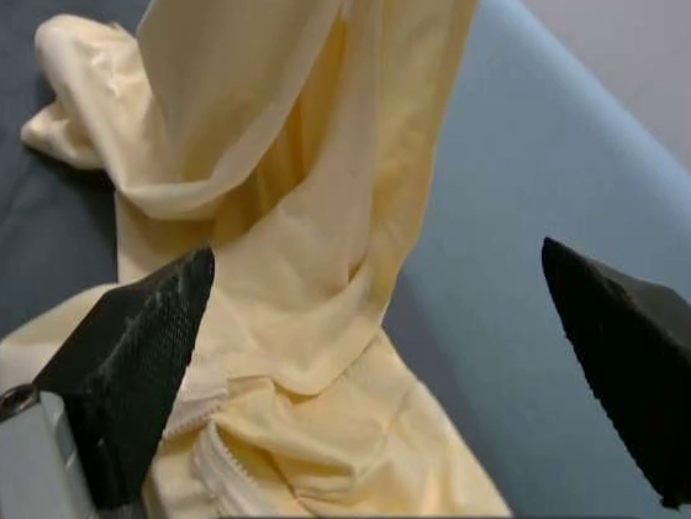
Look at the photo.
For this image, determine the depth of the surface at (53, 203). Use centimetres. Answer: Roughly 33.0 centimeters.
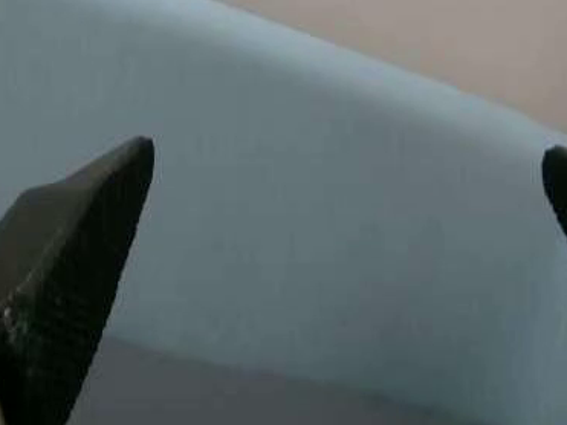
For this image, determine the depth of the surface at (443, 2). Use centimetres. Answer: Roughly 78.6 centimeters.
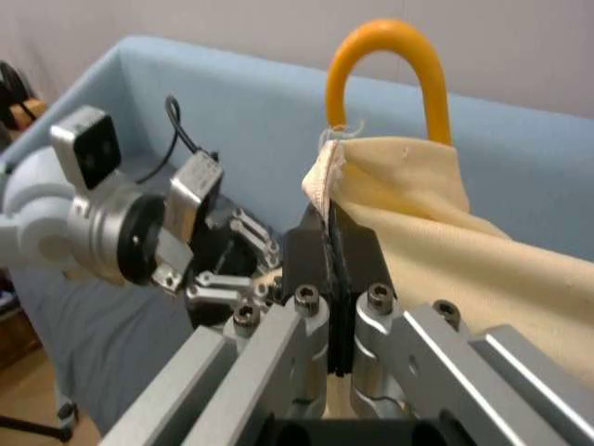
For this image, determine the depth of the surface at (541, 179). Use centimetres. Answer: Roughly 51.4 centimeters.
